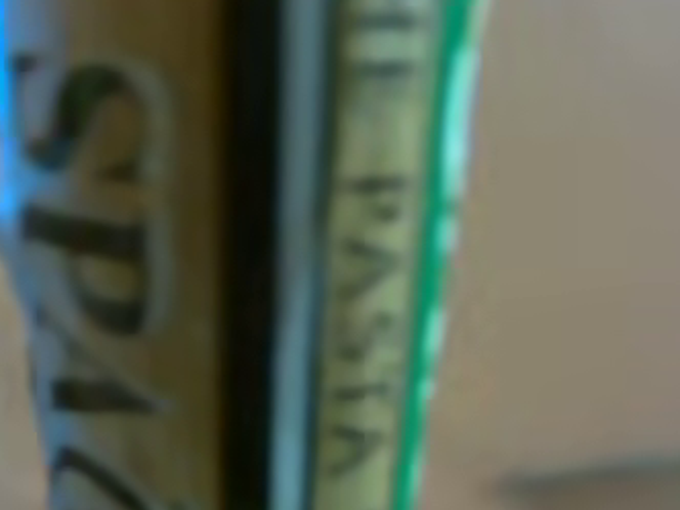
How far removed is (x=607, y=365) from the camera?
20.78 inches

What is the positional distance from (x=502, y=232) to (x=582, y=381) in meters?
0.20

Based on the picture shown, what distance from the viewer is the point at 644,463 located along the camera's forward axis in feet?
2.15

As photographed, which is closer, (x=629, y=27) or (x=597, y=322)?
(x=629, y=27)

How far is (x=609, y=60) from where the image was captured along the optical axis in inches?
12.28

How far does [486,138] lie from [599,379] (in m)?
0.28

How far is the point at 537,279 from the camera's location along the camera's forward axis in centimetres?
44.6

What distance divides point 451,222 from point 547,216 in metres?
0.05

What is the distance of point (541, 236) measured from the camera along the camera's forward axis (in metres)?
0.41

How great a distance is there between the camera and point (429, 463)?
22.62 inches

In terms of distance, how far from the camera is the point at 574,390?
55.8cm

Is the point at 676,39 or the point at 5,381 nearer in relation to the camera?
the point at 5,381

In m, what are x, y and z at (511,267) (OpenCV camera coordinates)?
(0.103, 0.007, 0.436)

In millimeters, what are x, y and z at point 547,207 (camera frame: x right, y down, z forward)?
(113, -26, 391)

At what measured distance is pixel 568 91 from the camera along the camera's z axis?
32.5cm

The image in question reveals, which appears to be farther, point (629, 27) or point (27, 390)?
point (629, 27)

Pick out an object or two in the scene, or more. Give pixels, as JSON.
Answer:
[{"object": "spaghetti packet", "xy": [234, 244]}]

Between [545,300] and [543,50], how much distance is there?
8.02 inches
